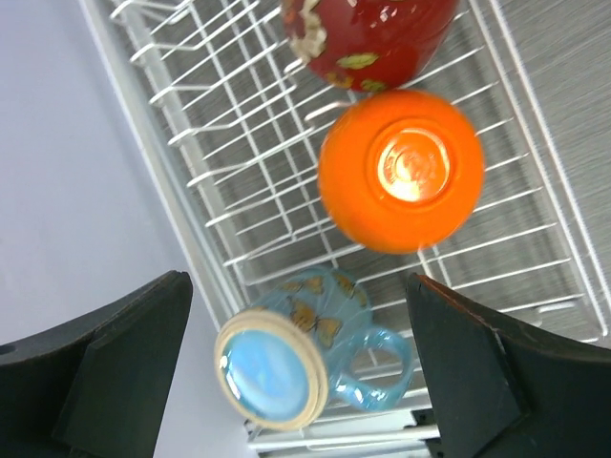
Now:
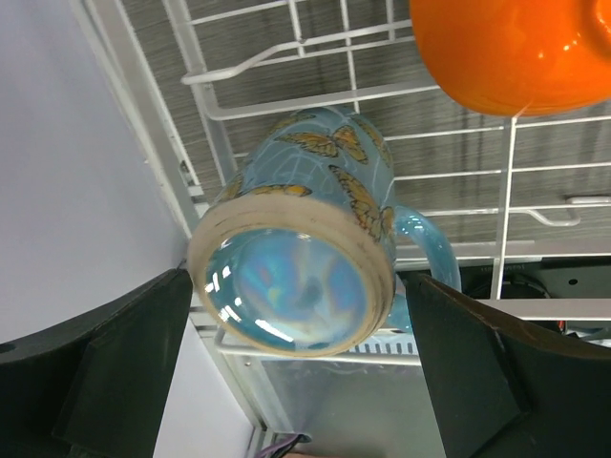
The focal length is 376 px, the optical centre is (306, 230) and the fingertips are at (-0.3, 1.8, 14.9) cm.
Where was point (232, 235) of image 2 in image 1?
[231, 335]
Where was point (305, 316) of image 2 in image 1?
[271, 396]
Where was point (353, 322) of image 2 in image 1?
[301, 404]
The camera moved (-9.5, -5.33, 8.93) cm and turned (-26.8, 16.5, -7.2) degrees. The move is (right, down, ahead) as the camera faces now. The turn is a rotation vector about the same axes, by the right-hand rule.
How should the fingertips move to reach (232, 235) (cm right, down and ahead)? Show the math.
Same point in image 1: (231, 335)
Lens distortion: small
Corrected for the turn = (231, 335) rotated by (26.8, -16.5, 7.2) degrees = (106, 137)
Parallax in x = 106 - 232 = -126 px
Pixels from centre = 106 - 306 = -200 px
Depth = (focal length · move right - pixels from centre · move ahead) / parallax = (376 · (-9.5) - (-200) · 8.93) / (-126) = (-3572 - (-1786)) / (-126) = -1786 / (-126) = 14.2 cm
Right of the camera = (x - centre x) · depth / focal length = (232 - 306) · 14.2 / 376 = -2.8 cm
Down from the camera = (y - centre y) · depth / focal length = (235 - 230) · 14.2 / 376 = 0.2 cm
Offset = (right, down, depth) - fingertips = (-2.8, 0.2, 14.2) - (-0.3, 1.8, 14.9) = (-2.5, -1.6, -0.7) cm
Between the fingers? maybe
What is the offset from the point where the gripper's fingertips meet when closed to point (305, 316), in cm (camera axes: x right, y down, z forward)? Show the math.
Same point in image 1: (271, 396)
Lens distortion: small
Corrected for the turn = (271, 396) rotated by (26.8, -16.5, 7.2) degrees = (152, 202)
Parallax in x = 152 - 305 = -153 px
Pixels from centre = 152 - 306 = -154 px
Depth = (focal length · move right - pixels from centre · move ahead) / parallax = (376 · (-9.5) - (-154) · 8.93) / (-153) = (-3572 - (-1375.22)) / (-153) = -2196.78 / (-153) = 14.4 cm
Right of the camera = (x - centre x) · depth / focal length = (305 - 306) · 14.4 / 376 = 0.0 cm
Down from the camera = (y - centre y) · depth / focal length = (316 - 230) · 14.4 / 376 = 3.3 cm
Offset = (right, down, depth) - fingertips = (0.0, 3.3, 14.4) - (-0.3, 1.8, 14.9) = (0.3, 1.5, -0.5) cm
Between the fingers? yes
